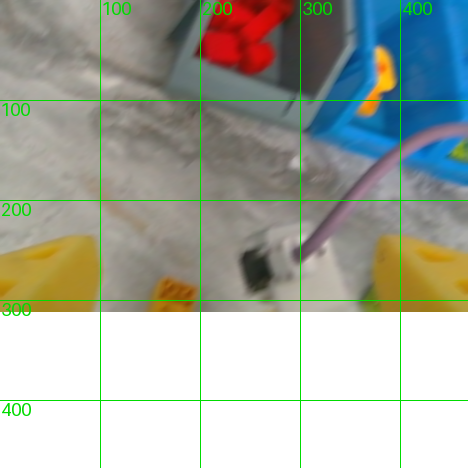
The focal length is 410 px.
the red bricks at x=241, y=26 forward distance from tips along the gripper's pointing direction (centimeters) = 36.7
